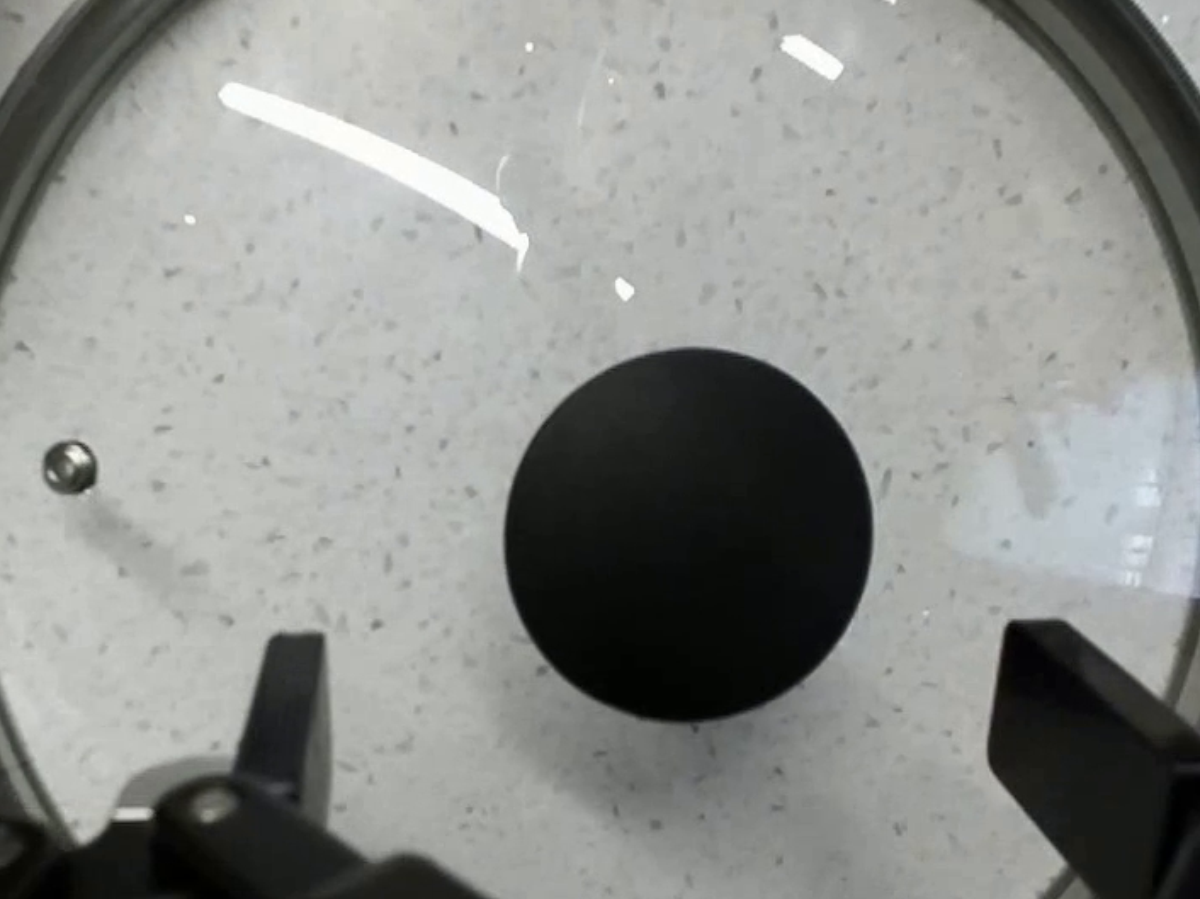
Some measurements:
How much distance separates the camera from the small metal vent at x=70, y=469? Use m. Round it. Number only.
0.23
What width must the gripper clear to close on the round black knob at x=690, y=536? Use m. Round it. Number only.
0.06
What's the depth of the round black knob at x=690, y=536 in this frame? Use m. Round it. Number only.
0.19
